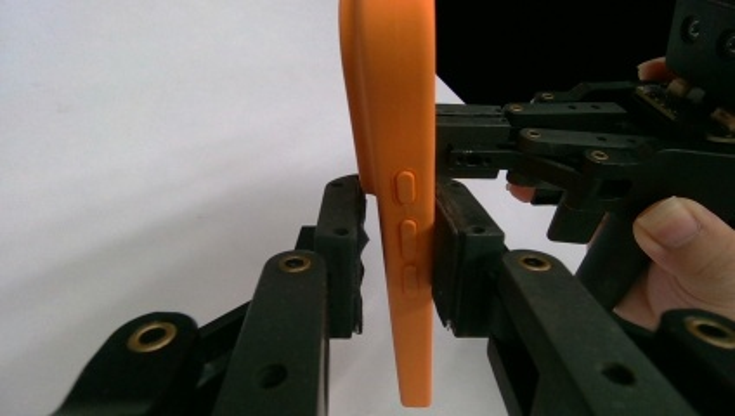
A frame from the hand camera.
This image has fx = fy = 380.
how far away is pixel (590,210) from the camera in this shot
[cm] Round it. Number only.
13
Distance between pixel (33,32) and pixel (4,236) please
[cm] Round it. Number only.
14
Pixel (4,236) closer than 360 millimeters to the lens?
yes
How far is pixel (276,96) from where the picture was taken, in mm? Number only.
311
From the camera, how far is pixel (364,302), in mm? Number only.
238
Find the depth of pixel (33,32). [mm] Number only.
227
